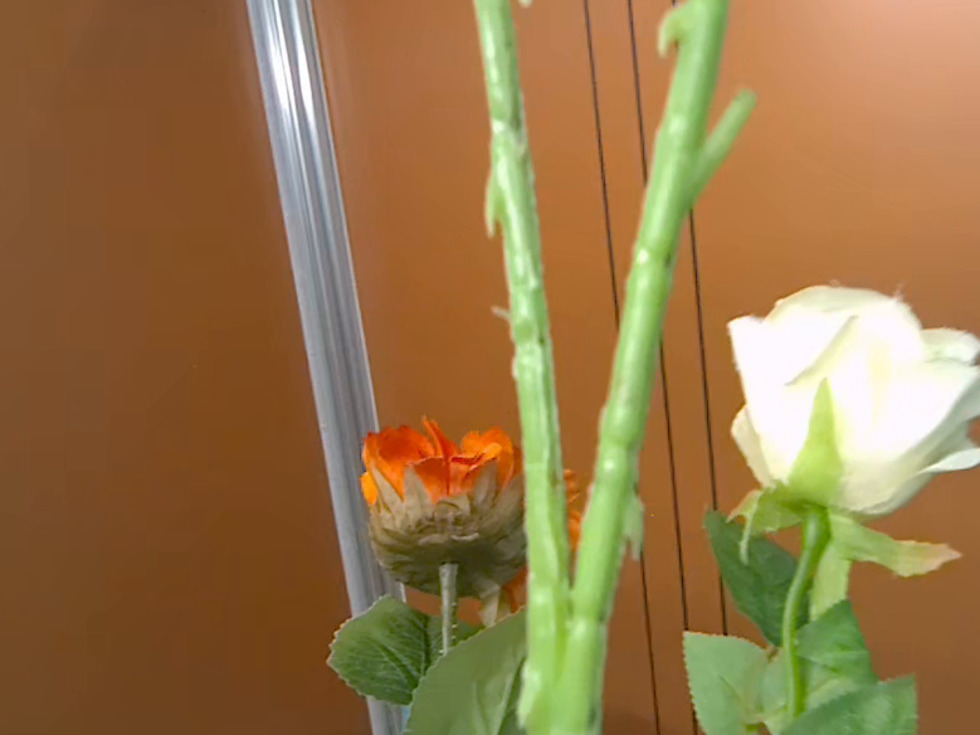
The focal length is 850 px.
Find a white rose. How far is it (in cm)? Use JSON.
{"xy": [846, 342], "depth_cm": 23.2}
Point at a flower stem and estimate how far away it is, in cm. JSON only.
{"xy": [812, 515], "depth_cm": 24.0}
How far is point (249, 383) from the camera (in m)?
0.809
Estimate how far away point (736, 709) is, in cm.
26.2
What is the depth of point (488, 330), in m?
0.748
